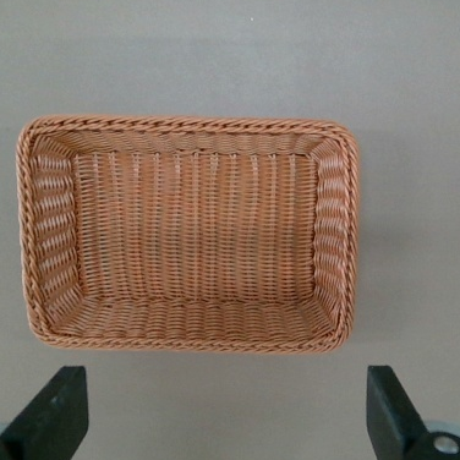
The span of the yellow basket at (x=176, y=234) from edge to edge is 9.3 inches.
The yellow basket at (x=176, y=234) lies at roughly 21.1 inches from the camera.
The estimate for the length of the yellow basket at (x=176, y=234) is 13.2 inches.
